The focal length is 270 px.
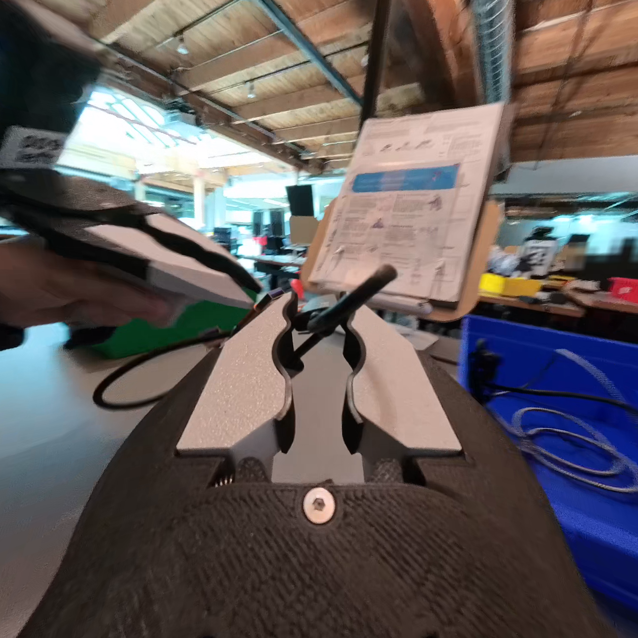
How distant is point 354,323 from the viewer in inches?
4.20

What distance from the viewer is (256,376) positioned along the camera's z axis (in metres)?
0.082

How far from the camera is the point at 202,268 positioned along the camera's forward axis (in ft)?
0.581

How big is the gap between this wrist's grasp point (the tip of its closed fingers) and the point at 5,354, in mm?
475

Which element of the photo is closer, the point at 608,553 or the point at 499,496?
the point at 499,496

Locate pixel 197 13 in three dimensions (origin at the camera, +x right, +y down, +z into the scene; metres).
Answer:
(-1.503, -3.776, 3.312)

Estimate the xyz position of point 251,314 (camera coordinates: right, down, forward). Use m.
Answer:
(-0.045, -0.003, 0.179)

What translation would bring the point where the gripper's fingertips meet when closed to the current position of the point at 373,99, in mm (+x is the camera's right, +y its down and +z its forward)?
(176, -692, 709)

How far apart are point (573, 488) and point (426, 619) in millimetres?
302

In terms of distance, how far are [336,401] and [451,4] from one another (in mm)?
3466

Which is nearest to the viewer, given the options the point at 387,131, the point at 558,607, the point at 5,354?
the point at 558,607

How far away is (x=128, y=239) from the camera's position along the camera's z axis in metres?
0.166

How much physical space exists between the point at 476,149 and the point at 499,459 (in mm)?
622

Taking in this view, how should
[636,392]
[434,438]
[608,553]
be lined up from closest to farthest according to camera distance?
[434,438]
[608,553]
[636,392]

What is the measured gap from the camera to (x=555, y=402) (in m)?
0.366

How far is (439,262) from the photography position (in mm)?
464

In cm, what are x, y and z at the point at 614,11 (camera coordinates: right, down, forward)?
(296.7, -309.0, 269.0)

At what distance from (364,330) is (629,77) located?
610.1 cm

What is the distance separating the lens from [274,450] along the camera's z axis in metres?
0.075

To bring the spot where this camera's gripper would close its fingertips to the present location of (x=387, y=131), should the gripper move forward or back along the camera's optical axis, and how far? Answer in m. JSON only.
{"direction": "forward", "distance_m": 0.464}

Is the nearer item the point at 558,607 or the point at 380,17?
the point at 558,607

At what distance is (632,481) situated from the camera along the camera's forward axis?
0.813 feet

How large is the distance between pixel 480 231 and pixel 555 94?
5.547 m

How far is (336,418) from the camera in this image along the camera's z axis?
0.299m

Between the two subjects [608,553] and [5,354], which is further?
[5,354]

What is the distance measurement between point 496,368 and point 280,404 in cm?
28.1

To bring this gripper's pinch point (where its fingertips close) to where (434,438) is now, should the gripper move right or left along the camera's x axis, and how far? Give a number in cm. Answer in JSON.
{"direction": "right", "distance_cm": 2.8}
